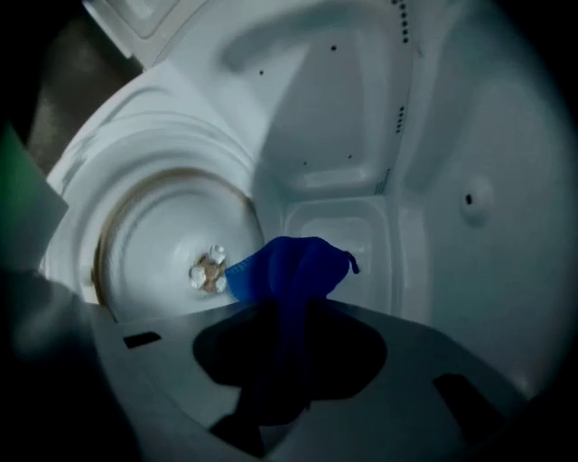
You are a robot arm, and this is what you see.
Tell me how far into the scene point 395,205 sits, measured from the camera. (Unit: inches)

6.1 in

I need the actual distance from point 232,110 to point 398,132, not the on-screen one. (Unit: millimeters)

164 mm

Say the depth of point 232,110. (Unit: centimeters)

10.2 cm

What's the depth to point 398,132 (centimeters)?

9.5 cm

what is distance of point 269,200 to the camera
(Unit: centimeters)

19.2 cm

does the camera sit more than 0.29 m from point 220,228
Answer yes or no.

No

